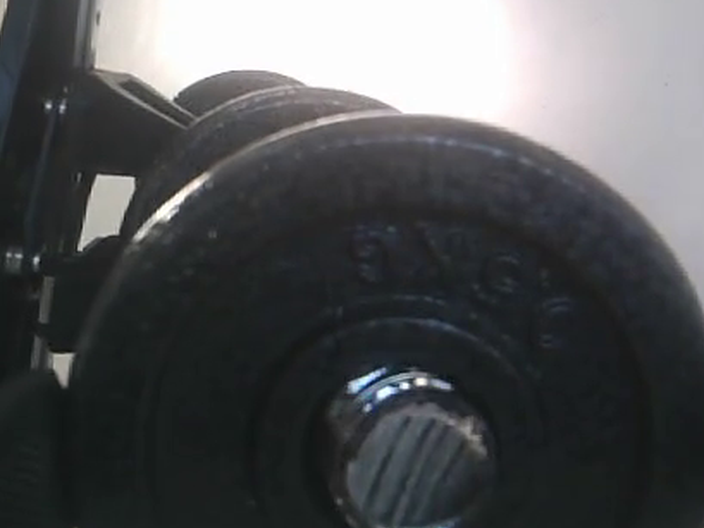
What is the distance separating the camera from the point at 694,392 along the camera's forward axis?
3.96 inches

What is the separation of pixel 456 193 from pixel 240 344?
0.097ft

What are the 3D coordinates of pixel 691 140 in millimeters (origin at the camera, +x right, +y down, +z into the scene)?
(87, -32, 216)

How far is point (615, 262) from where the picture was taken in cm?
9.6

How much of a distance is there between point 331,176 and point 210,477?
0.120ft

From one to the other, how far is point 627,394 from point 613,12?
18.7cm

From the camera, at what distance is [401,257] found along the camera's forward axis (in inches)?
3.74

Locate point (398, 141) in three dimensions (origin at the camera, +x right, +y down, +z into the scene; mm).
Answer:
(5, -13, 93)

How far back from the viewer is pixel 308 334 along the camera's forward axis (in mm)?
96

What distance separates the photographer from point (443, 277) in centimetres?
9.6

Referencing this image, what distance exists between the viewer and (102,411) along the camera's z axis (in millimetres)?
97

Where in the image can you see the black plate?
(400, 406)

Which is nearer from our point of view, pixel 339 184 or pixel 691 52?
pixel 339 184

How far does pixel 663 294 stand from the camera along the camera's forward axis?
0.10 meters

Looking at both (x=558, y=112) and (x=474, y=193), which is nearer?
(x=474, y=193)

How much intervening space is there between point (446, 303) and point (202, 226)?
0.094 feet

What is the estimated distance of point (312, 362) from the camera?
0.10 meters
